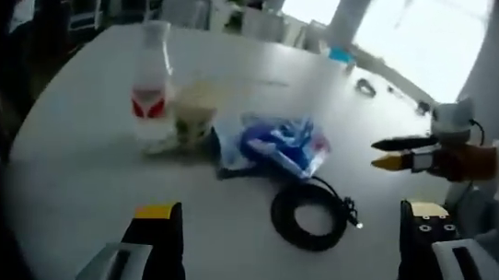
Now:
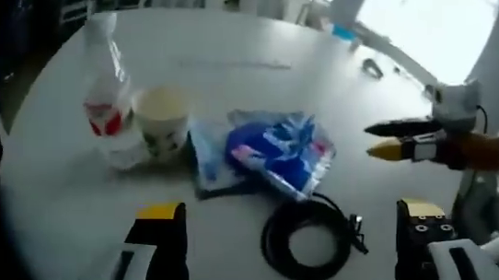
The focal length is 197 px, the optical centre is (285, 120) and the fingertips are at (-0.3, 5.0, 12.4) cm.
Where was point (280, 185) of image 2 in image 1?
[286, 165]
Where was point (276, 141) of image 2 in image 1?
[282, 137]
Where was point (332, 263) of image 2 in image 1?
[332, 234]
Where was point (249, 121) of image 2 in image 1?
[258, 122]
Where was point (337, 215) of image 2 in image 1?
[334, 197]
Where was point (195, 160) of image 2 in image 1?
[218, 146]
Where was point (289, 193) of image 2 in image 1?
[294, 173]
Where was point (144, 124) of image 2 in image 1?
[179, 113]
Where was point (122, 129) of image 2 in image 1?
[162, 114]
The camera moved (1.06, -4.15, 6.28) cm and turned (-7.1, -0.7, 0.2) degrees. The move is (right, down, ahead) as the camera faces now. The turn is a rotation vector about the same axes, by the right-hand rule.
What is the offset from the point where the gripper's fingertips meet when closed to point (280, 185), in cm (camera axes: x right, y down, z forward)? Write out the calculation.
Match in image 1: (286, 165)
Lens distortion: small
Without the rotation = (286, 165) rotated by (7.1, 0.7, -0.2) degrees = (288, 140)
Parallax in y = 140 − 185 = -45 px
Pixels from centre = 140 − 120 = 20 px
Depth = (focal length × move down − pixels from centre × move ahead) / parallax = (197 × (-4.15) − 20 × 6.28) / (-45) = (-817.55 − 125.6) / (-45) = -943.15 / (-45) = 21.0 cm
Right of the camera ≈ -0.6 cm
Down from the camera ≈ 7.2 cm
Offset = (right, down, depth) − fingertips = (-0.6, 7.2, 21.0) − (-0.3, 5.0, 12.4) = (-0.3, 2.2, 8.6) cm
Is that point where the fingertips would close? no
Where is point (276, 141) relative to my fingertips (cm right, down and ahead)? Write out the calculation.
Match in image 1: (282, 137)
Lens distortion: small
Without the rotation = (282, 137) rotated by (7.1, 0.7, -0.2) degrees = (284, 113)
Parallax in y = 113 − 141 = -28 px
Pixels from centre = 113 − 120 = -7 px
Depth = (focal length × move down − pixels from centre × move ahead) / parallax = (197 × (-4.15) − (-7) × 6.28) / (-28) = (-817.55 − (-43.96)) / (-28) = -773.59 / (-28) = 27.6 cm
Right of the camera = (x − centre x) × depth / focal length = (276 − 285) × 27.6 / 197 = -1.3 cm
Down from the camera = (y − centre y) × depth / focal length = (141 − 120) × 27.6 / 197 = 2.9 cm
Offset = (right, down, depth) − fingertips = (-1.3, 2.9, 27.6) − (-0.3, 5.0, 12.4) = (-1.0, -2.1, 15.2) cm
Is that point where the fingertips would close? no
